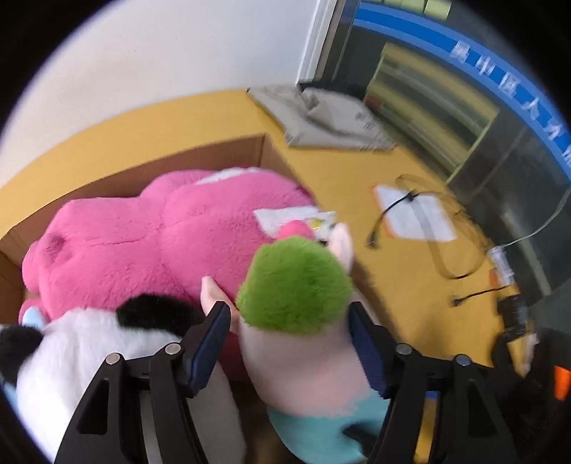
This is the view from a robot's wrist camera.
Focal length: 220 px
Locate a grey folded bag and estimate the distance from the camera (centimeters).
(328, 118), 41 cm
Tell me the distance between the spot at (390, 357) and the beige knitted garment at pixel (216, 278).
This photo doesn't show any beige knitted garment.
